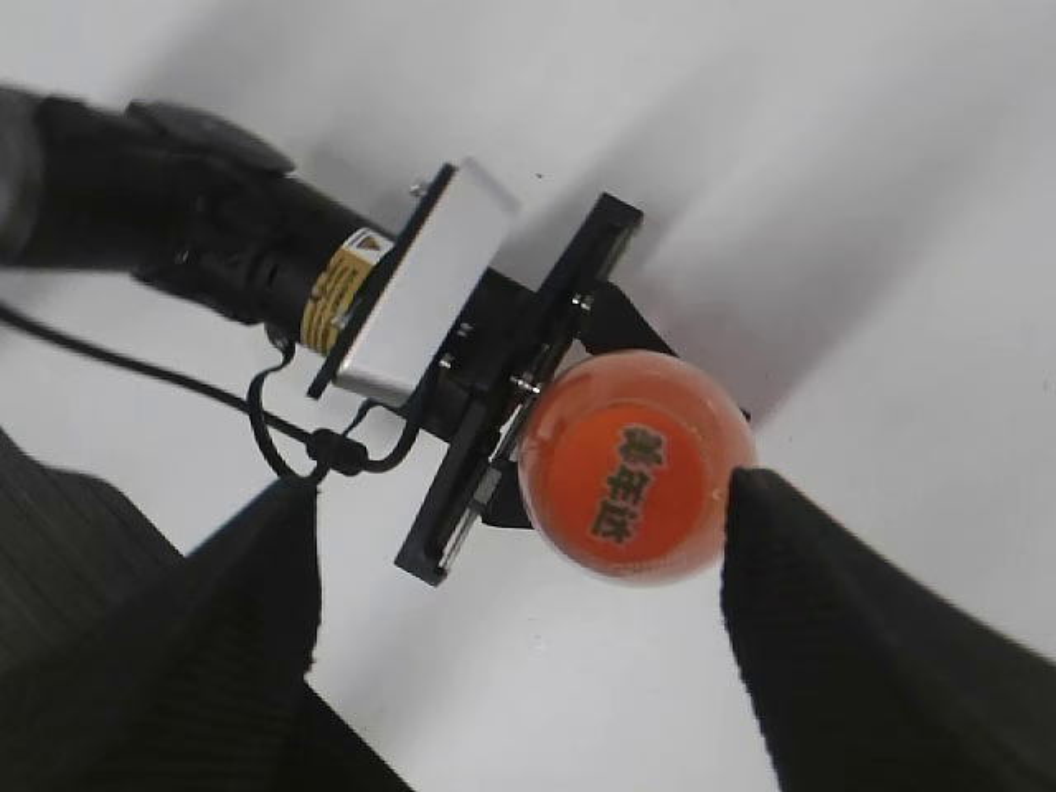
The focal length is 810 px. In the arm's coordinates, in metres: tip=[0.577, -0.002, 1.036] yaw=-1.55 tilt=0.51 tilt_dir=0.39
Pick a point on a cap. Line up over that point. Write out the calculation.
Cap: pixel (636, 466)
Where the gripper would land: (552, 509)
Error right in the image: about 0.015 m
Error up in the image: about 0.009 m
Image right, in the arm's axes = (cos(yaw), sin(yaw)) = (cos(-1.55), sin(-1.55)) = (0.021, -1.000)
Image up, in the arm's axes = (-sin(yaw), cos(yaw)) = (1.000, 0.021)
Move = error right * image right + error up * image up = 0.015 * (0.021, -1.000) + 0.009 * (1.000, 0.021) = (0.009, -0.015) m
New position = tip + move = (0.577, -0.002) + (0.009, -0.015) = (0.586, -0.017) m
Distance to move = sqrt(0.009^2 + (-0.015)^2) = 0.017 m
Already lined up (within 0.02 m)? 0.017 < 0.02, so yes
